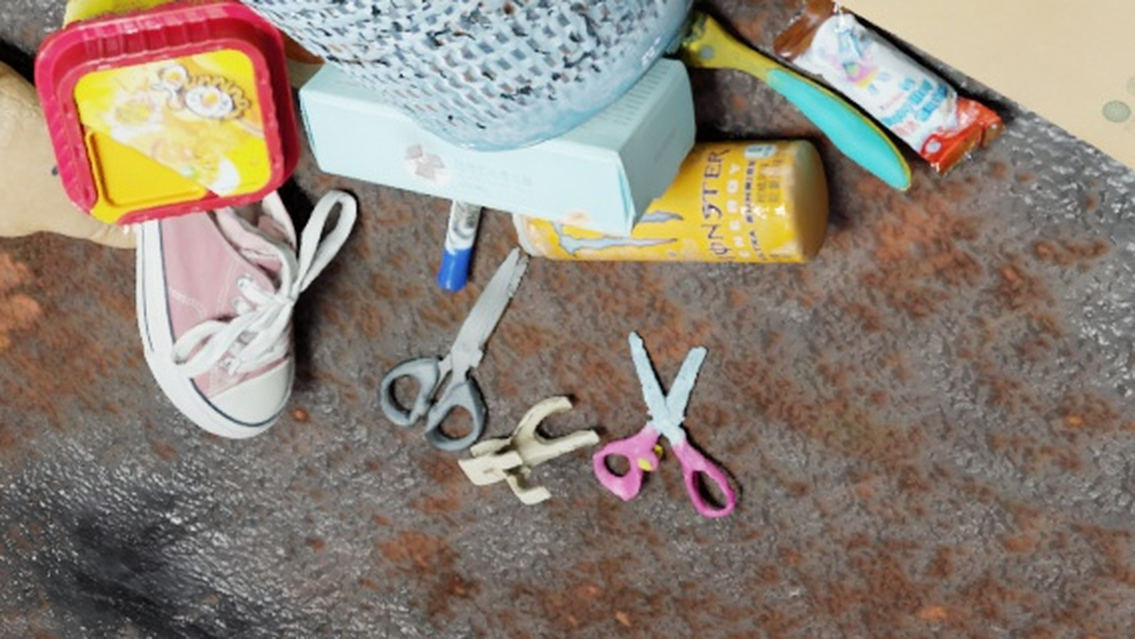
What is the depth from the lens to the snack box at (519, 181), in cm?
86.1
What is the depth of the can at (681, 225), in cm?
88.9
